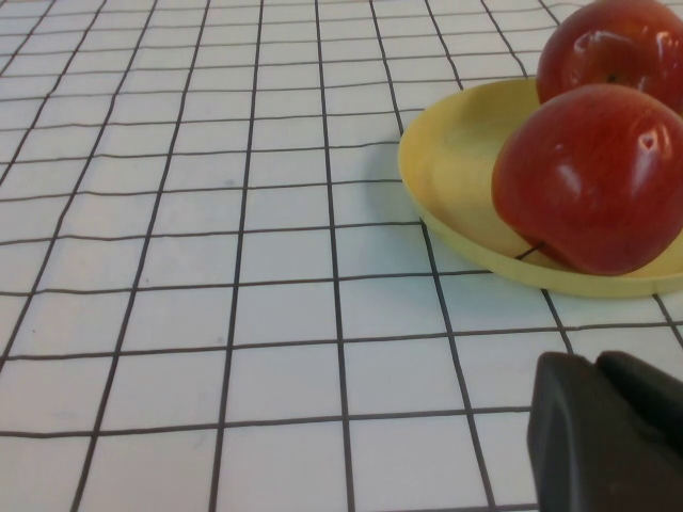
The estimated depth of the yellow plate at x=459, y=160 from the camera is 0.36m.
The camera sees pixel x=558, y=492 at a depth of 0.10m.
Comparing pixel x=96, y=209 with pixel x=525, y=411, the object at greater depth is pixel x=96, y=209.
Relative to the camera, pixel x=180, y=348 sits at a depth of 0.27m.
